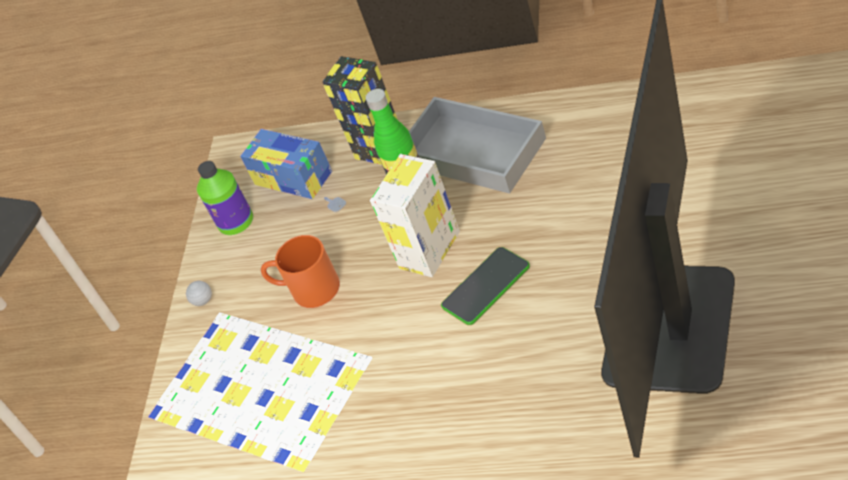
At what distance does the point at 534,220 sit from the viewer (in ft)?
6.813

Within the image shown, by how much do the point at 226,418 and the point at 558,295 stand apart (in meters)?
0.535

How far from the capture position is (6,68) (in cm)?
425.0

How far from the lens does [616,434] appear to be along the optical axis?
1.785 m

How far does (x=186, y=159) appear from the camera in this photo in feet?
12.213

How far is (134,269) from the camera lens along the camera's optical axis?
11.430ft

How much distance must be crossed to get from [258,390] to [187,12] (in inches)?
96.50

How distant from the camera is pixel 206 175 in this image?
214.8 cm

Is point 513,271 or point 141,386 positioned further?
point 141,386

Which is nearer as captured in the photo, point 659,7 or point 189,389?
point 659,7

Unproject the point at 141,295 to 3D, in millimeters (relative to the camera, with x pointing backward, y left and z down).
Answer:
(-3414, 739, 145)

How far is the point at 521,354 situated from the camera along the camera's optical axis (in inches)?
75.31

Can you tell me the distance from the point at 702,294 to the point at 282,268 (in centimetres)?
65.3

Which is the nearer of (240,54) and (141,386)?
(141,386)

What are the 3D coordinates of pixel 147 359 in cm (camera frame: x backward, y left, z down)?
(-326.2, 69.1, 29.9)

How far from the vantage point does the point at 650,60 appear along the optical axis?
65.85 inches

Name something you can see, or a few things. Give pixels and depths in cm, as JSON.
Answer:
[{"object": "box", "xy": [415, 215], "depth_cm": 196.5}]

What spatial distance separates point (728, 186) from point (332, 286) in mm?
637
